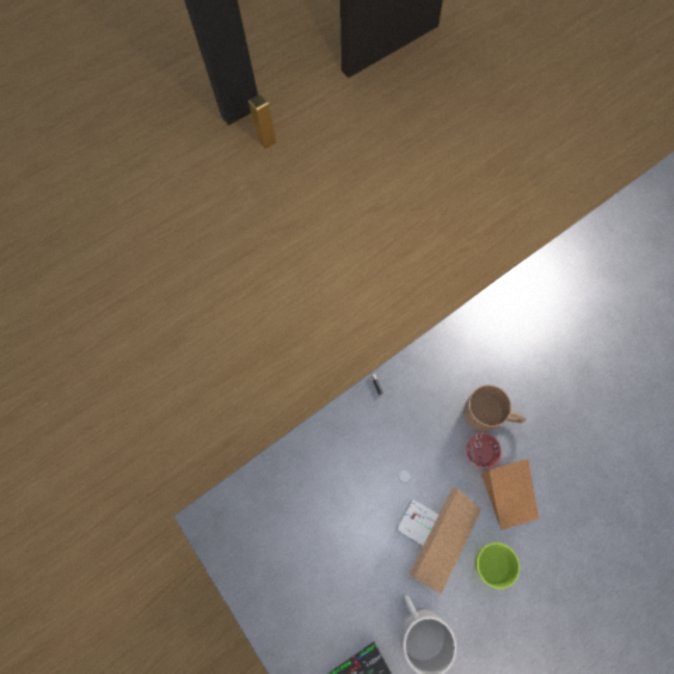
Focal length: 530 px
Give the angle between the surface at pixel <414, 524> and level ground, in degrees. 0
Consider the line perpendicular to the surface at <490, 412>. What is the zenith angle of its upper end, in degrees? 0
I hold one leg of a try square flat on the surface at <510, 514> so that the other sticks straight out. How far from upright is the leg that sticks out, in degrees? 32
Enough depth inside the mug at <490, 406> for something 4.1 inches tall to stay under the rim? no
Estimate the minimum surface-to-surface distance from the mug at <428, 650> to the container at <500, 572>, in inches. 3.8
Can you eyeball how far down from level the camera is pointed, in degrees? 70
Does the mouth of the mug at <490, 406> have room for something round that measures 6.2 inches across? no
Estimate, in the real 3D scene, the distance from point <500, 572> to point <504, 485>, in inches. 6.1
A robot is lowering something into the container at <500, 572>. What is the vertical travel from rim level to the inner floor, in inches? 1.6
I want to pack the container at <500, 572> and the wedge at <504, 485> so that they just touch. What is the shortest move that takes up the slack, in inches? 1.2
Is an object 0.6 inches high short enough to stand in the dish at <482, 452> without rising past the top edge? yes
